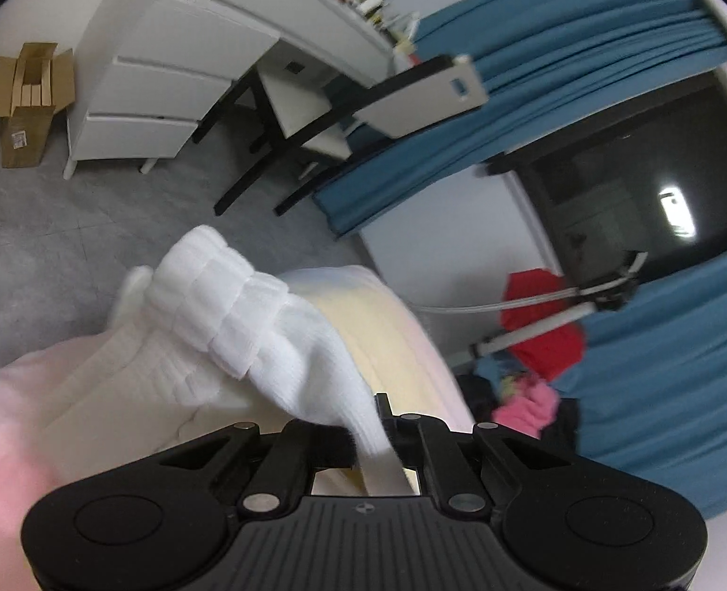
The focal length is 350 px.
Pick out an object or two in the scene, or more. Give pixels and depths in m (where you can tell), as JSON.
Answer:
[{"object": "white ribbed garment", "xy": [267, 331]}, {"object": "chair", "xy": [362, 105], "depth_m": 0.843}, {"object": "red garment", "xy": [552, 352], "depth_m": 1.131}]

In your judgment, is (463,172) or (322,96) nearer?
(322,96)

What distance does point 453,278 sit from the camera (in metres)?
1.634

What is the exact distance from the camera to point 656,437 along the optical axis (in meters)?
1.217

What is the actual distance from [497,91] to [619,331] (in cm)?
117.7

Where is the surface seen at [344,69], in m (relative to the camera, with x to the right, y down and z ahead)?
(-0.060, -0.715, 0.943)

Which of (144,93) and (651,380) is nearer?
(144,93)

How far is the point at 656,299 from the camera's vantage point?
1.120 meters

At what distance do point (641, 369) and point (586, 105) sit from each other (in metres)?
1.196

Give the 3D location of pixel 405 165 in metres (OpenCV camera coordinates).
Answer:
(0.191, -0.591, 1.519)

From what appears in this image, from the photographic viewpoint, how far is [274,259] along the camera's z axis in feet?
4.369

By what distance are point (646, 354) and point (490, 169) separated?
3.677 ft

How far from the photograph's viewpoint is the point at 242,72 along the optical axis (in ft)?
2.432

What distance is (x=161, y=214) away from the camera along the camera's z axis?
38.49 inches

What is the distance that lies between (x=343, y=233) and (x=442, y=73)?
105.6 cm

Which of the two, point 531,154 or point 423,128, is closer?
point 423,128

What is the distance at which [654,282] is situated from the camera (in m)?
1.114

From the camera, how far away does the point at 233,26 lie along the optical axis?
1.859 feet
